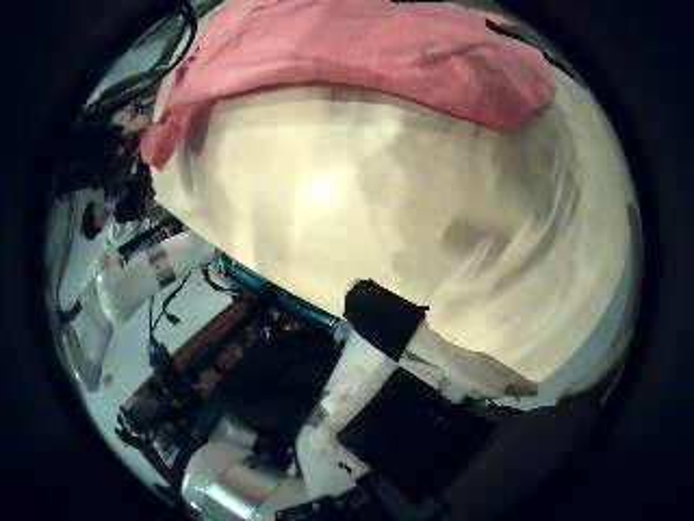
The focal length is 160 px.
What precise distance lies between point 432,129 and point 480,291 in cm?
13.8

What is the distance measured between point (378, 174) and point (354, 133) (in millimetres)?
37

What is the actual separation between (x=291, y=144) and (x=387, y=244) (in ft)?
0.404

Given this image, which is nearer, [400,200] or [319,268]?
[400,200]

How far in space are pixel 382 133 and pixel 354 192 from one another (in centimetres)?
5.0

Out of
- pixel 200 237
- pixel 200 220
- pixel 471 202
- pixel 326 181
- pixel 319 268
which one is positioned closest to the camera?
pixel 471 202

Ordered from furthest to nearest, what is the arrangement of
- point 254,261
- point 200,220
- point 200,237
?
1. point 200,237
2. point 200,220
3. point 254,261

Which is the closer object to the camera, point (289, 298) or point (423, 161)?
point (423, 161)

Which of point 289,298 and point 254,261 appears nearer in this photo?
point 254,261

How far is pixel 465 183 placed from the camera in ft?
0.300

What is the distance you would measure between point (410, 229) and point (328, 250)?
3.15 inches

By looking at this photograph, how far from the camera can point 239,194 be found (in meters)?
0.177

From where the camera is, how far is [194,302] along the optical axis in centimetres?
129.8

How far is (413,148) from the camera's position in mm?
96

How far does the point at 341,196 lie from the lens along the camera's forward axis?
0.435ft

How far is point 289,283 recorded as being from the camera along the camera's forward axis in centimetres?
21.1

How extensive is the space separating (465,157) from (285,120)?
0.150 m

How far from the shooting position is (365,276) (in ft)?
0.521

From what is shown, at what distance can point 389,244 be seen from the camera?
13.5 cm

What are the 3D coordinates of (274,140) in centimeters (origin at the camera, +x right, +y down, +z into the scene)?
(-6.5, -11.1, 13.0)

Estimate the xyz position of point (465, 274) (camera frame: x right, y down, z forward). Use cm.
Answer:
(10.4, 1.6, 11.8)

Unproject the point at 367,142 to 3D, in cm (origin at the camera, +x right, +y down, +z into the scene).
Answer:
(1.9, -8.4, 10.5)

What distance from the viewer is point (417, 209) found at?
0.114 m
